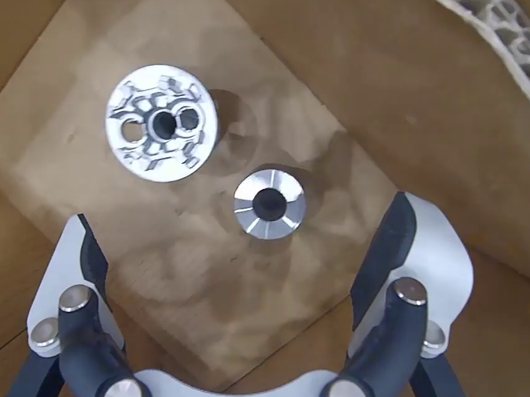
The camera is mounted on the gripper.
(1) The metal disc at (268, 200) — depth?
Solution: The depth is 167 mm.
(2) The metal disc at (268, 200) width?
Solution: Probably around 38 mm.
